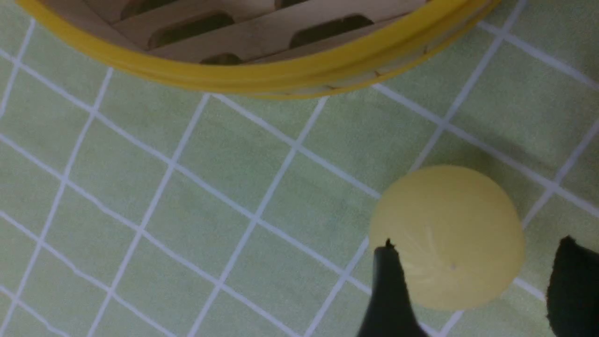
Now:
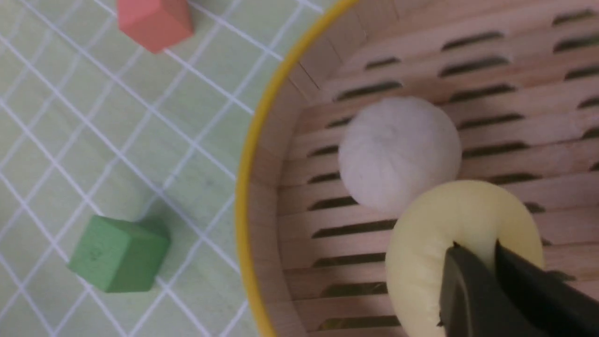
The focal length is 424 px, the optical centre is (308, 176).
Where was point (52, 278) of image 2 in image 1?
out of view
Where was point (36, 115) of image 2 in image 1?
out of view
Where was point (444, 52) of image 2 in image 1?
out of view
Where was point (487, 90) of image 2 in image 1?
out of view
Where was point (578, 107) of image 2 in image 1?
out of view
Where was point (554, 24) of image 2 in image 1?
out of view
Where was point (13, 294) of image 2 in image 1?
out of view
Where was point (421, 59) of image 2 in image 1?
out of view
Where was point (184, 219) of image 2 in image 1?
out of view
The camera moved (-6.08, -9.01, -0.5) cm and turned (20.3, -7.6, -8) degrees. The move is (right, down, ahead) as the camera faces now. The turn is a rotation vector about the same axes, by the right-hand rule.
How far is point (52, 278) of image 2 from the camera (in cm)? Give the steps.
In image 1: out of view, so can't triangulate
Depth by eye ~ 30.6 cm
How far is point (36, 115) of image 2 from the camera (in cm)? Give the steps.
In image 1: out of view, so can't triangulate
Depth by eye ~ 36.1 cm
